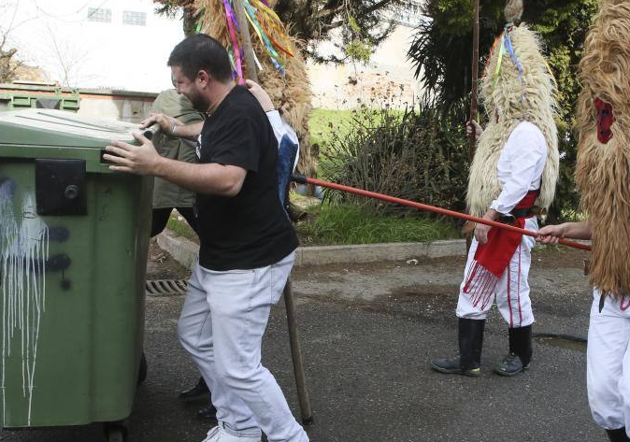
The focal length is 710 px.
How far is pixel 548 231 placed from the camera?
345cm

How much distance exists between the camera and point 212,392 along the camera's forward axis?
3325 mm

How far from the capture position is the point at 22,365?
9.52 ft

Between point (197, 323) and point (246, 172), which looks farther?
point (197, 323)

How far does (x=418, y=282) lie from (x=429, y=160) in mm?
2255

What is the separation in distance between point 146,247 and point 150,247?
4223 mm

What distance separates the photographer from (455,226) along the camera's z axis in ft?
28.2

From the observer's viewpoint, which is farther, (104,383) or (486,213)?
(486,213)

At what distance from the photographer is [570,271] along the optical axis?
752 centimetres

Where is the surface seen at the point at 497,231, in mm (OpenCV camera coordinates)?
(1116, 63, 4334)

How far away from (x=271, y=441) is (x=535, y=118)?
100.0 inches

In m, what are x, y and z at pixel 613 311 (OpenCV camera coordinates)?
(1.24, 0.38, 2.94)

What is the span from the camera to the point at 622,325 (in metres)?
2.91

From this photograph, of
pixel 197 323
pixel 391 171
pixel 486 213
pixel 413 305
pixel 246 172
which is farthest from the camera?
pixel 391 171

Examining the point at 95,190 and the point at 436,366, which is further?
the point at 436,366

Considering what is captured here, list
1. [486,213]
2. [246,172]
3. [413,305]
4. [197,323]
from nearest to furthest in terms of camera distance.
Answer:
1. [246,172]
2. [197,323]
3. [486,213]
4. [413,305]

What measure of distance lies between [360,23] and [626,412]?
7349 mm

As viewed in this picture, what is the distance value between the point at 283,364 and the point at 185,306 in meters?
1.34

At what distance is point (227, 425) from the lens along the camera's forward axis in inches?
130

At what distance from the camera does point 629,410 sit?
9.00 feet

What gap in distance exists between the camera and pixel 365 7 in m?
9.21

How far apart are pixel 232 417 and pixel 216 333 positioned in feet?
1.67

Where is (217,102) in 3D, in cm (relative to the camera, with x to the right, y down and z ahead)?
(-41, -50, 302)
